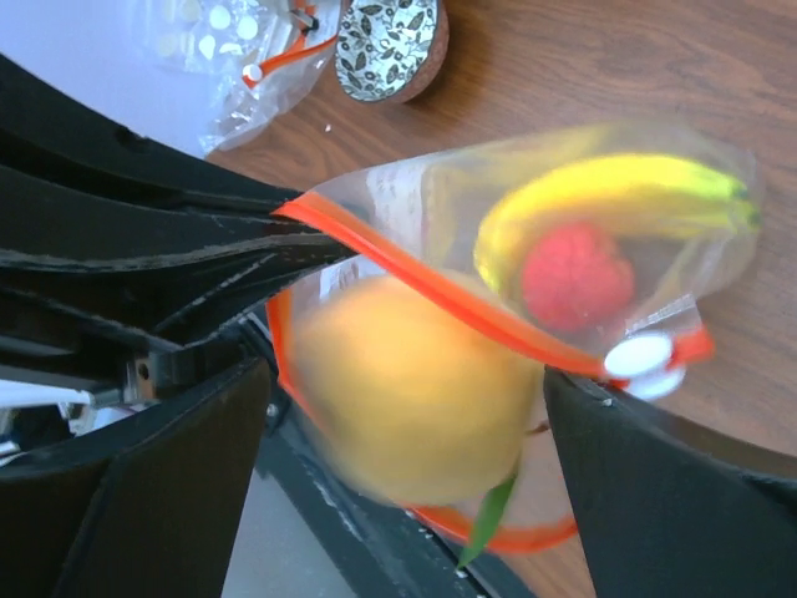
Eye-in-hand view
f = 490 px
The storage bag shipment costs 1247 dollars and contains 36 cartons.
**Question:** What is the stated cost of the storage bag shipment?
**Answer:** 1247 dollars

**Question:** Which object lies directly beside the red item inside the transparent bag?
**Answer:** A yellow banana

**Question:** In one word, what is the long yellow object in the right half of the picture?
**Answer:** Banana

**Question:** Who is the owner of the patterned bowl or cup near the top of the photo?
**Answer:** The photo cannot show that.

